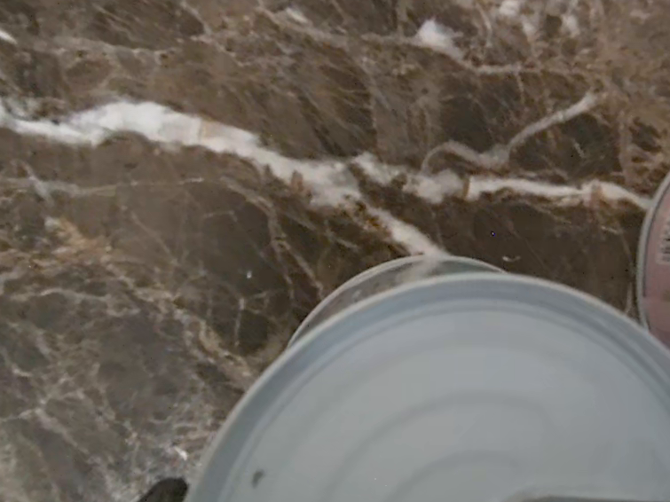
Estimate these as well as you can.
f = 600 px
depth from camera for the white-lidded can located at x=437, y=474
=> About 7.8 cm.
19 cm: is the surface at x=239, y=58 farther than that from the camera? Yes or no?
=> No.
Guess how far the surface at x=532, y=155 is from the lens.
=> About 13.3 cm.
